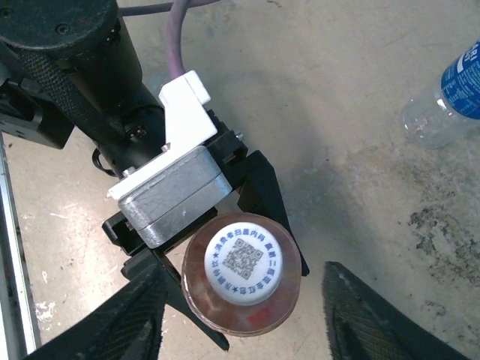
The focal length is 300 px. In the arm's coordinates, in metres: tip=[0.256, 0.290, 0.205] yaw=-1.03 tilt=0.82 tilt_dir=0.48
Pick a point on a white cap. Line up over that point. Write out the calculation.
White cap: at (244, 261)
Spot straight below the gripper: (243, 278)
Error right in the image: about 0.000 m
Error up in the image: about 0.006 m
Image right, in the arm's axes = (cos(yaw), sin(yaw)) = (cos(-1.03), sin(-1.03)) = (0.515, -0.857)
Image up, in the arm's axes = (-sin(yaw), cos(yaw)) = (0.857, 0.515)
Move = error right * image right + error up * image up = 0.000 * (0.515, -0.857) + 0.006 * (0.857, 0.515) = (0.005, 0.003) m
Target = tip + move = (0.256, 0.290) + (0.005, 0.003) = (0.261, 0.293) m
Distance to move = sqrt(0.005^2 + 0.003^2) = 0.006 m
Already lined up (within 0.02 m)? 0.006 < 0.02, so yes
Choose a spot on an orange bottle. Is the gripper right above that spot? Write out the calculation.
Orange bottle: at (240, 319)
Spot straight below the gripper: (243, 278)
Error right in the image: about -0.001 m
Error up in the image: about -0.015 m
Image right, in the arm's axes = (cos(yaw), sin(yaw)) = (cos(-1.03), sin(-1.03)) = (0.515, -0.857)
Image up, in the arm's axes = (-sin(yaw), cos(yaw)) = (0.857, 0.515)
Move = error right * image right + error up * image up = -0.001 * (0.515, -0.857) + (-0.015) * (0.857, 0.515) = (-0.013, -0.007) m
Target = tip + move = (0.256, 0.290) + (-0.013, -0.007) = (0.243, 0.283) m
Distance to move = sqrt((-0.013)^2 + (-0.007)^2) = 0.015 m
Lined up (within 0.02 m)? 0.015 < 0.02, so yes
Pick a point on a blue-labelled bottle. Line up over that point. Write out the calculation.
Blue-labelled bottle: at (457, 82)
Spot straight below the gripper: (243, 278)
Error right in the image: about 0.196 m
Error up in the image: about 0.163 m
Image right, in the arm's axes = (cos(yaw), sin(yaw)) = (cos(-1.03), sin(-1.03)) = (0.515, -0.857)
Image up, in the arm's axes = (-sin(yaw), cos(yaw)) = (0.857, 0.515)
Move = error right * image right + error up * image up = 0.196 * (0.515, -0.857) + 0.163 * (0.857, 0.515) = (0.241, -0.084) m
Target = tip + move = (0.256, 0.290) + (0.241, -0.084) = (0.497, 0.206) m
Distance to move = sqrt(0.241^2 + (-0.084)^2) = 0.255 m
Already lined up (within 0.02 m)? 0.255 >= 0.02, so no
